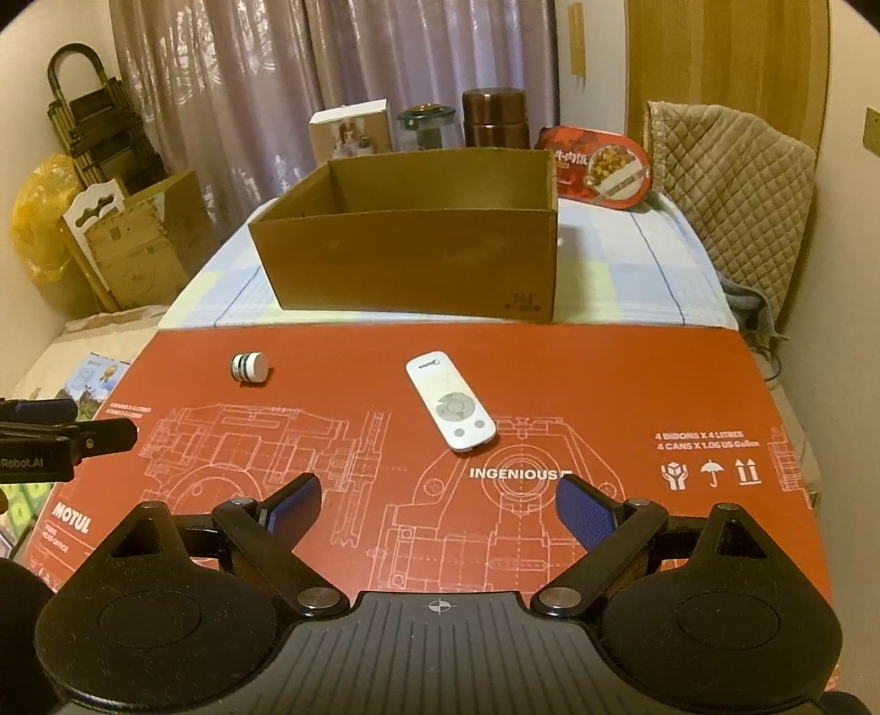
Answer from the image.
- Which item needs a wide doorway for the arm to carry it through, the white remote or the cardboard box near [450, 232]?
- The cardboard box
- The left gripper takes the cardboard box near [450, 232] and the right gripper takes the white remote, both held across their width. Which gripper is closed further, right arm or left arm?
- Right arm
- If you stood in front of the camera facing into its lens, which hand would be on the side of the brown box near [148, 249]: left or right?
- Right
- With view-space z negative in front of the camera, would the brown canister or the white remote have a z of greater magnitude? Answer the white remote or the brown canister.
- The brown canister
